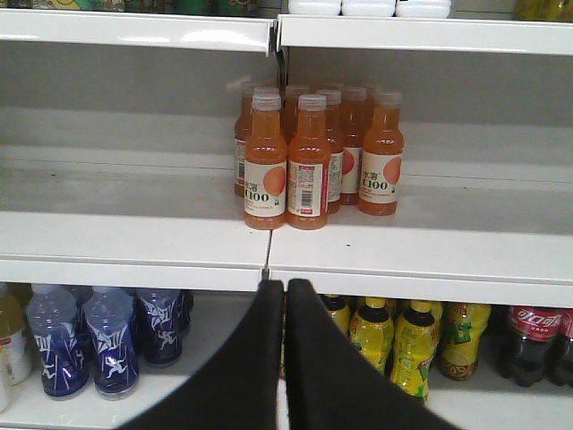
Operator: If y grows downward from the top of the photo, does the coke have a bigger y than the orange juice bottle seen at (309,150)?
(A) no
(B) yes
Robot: B
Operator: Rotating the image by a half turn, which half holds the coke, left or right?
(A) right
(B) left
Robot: B
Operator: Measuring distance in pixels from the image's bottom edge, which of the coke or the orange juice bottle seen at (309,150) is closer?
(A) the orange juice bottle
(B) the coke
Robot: B
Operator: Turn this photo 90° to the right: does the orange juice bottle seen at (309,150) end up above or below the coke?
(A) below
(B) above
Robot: B
